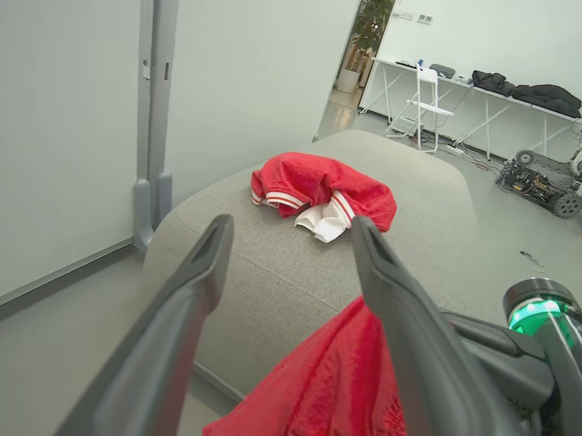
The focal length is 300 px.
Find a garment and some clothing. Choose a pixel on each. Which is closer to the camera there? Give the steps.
Garment: pixel (301, 179), depth ≈ 44.0 cm
Clothing: pixel (546, 95), depth ≈ 280.2 cm
Depths: 44.0 < 280.2
Answer: garment
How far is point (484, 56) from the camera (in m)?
3.179
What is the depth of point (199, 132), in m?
0.792
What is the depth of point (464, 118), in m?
3.390
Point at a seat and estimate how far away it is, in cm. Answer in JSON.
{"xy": [425, 74], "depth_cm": 293.1}
